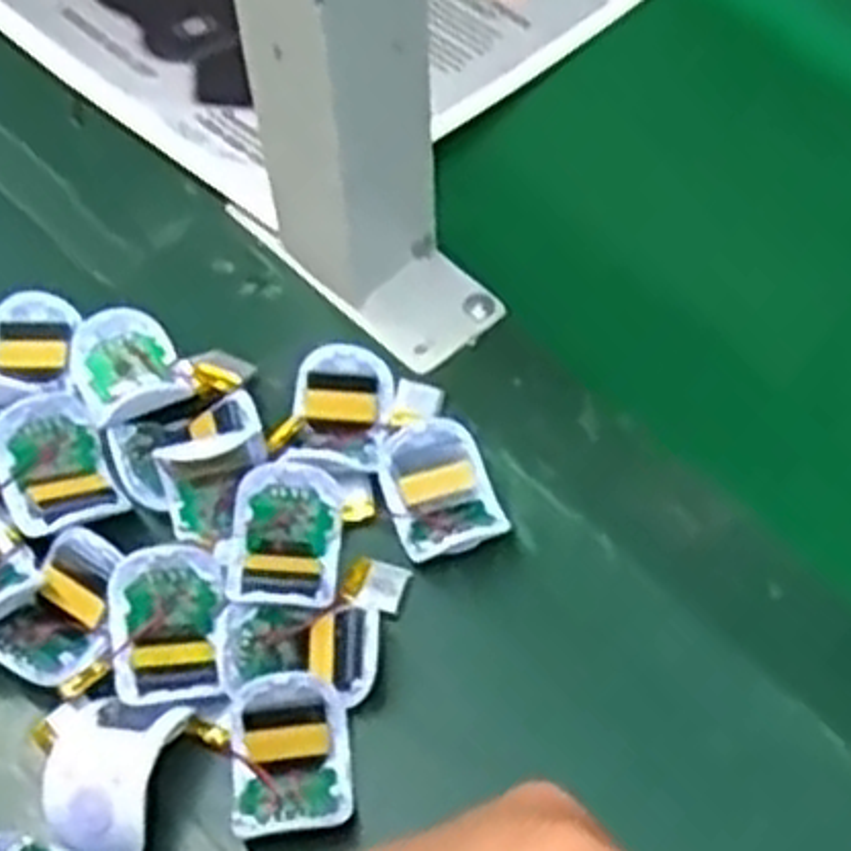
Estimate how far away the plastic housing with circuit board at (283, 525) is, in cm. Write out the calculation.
Edges: (283, 460), (283, 604)
True span ≈ 4.1 cm
Span in pixels = 604 - 460 = 144 px
Focal length ≈ 1340 px
Depth = focal length * true span / span in pixels = 1340 * 4.1 / 144 = 38.2 cm
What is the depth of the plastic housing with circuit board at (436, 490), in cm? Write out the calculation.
Edges: (409, 424), (465, 552)
True span ≈ 4.1 cm
Span in pixels = sqrt((465 - 409)^2 + (552 - 424)^2) = 140 px
Depth = focal length * true span / span in pixels = 1340 * 4.1 / 140 = 39.2 cm
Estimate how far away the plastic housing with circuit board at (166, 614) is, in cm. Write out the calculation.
Edges: (167, 543), (167, 703)
True span ≈ 4.3 cm
Span in pixels = 703 - 543 = 160 px
Depth = focal length * true span / span in pixels = 1340 * 4.3 / 160 = 36.0 cm
